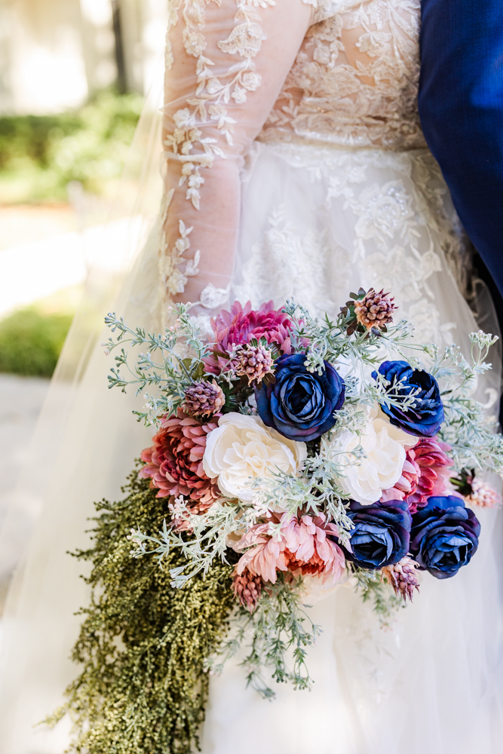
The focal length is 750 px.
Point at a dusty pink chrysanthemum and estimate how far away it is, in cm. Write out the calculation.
Position in the image: (292, 549)
Edge pixels: (236, 549), (340, 549)
Size in pixels = 340 - 236 = 104 px
Actual size ≈ 9.3 cm
Depth = focal length · actual size / size in pixels = 750 · 9.3 / 104 = 67.1 cm
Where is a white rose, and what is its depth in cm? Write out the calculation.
Position in the image: (247, 454)
Edge pixels: (203, 458), (305, 449)
Size in pixels = √((305 - 203)² + (458 - 449)²) = 102 px
Actual size ≈ 9.5 cm
Depth = focal length · actual size / size in pixels = 750 · 9.5 / 102 = 69.9 cm
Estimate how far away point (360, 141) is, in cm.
86.2
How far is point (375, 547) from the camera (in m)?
0.682
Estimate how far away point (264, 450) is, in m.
0.684
